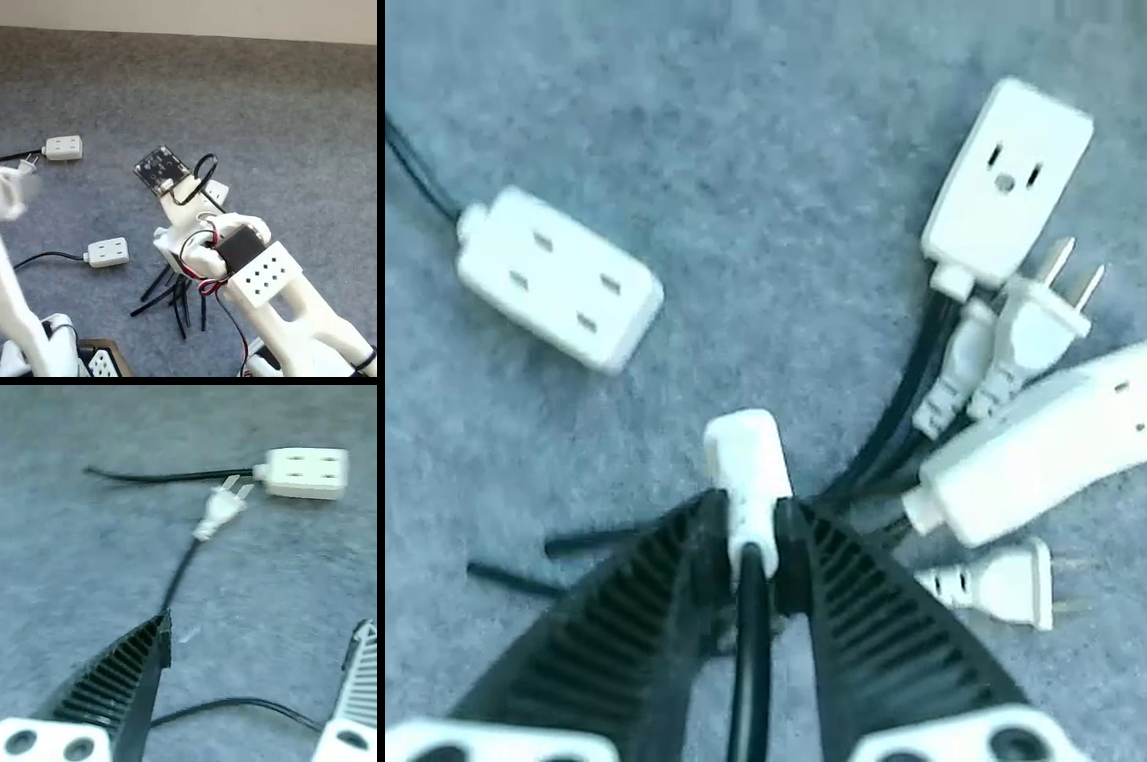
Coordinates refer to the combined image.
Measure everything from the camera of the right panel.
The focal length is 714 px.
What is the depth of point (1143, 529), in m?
0.210
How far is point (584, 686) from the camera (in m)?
0.082
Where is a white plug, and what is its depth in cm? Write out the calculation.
Pixel: (746, 467)
Endpoints: (728, 500), (790, 485)
Size in pixels = sqrt((790 - 728)^2 + (500 - 485)^2) = 64 px
Actual size: about 1.2 cm
Distance = focal length * actual size / size in pixels = 714 * 1.2 / 64 = 13.4 cm
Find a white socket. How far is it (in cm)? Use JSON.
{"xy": [557, 278], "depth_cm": 18.9}
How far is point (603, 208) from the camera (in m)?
0.209
